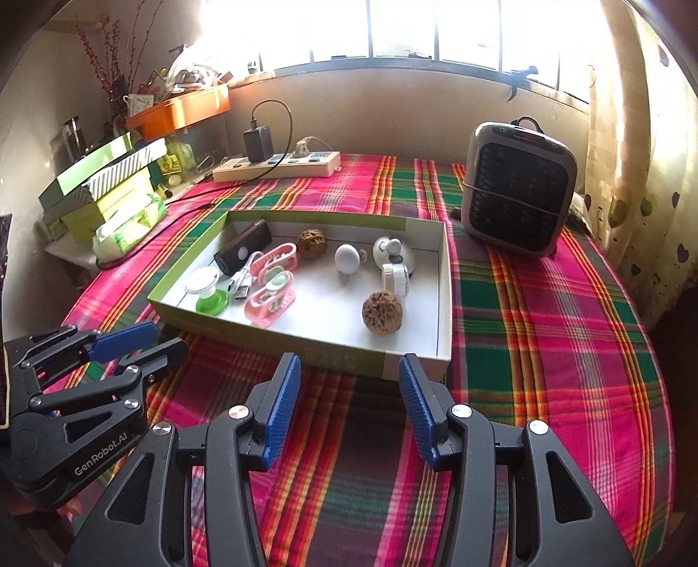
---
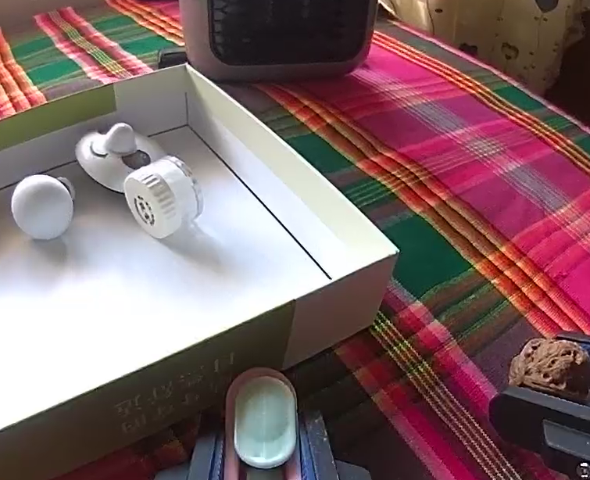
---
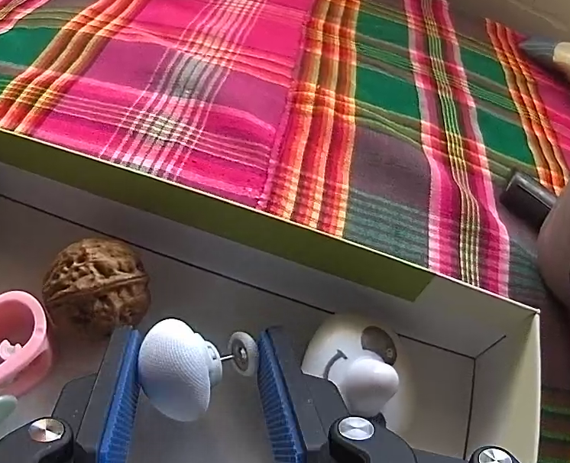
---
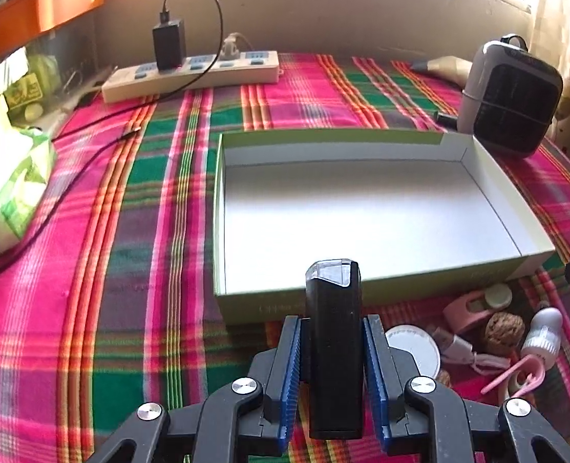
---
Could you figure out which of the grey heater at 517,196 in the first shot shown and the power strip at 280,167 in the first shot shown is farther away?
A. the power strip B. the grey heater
A. the power strip
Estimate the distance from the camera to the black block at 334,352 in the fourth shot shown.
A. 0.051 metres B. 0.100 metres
B. 0.100 metres
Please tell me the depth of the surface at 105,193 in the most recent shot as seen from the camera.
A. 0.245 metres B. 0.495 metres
A. 0.245 metres
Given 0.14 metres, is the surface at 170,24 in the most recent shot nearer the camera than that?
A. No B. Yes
A. No
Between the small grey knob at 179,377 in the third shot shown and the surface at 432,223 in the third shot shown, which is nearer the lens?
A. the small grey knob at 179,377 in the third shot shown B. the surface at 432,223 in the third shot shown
A. the small grey knob at 179,377 in the third shot shown
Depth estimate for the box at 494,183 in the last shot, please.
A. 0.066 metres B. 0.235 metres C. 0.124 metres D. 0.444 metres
B. 0.235 metres
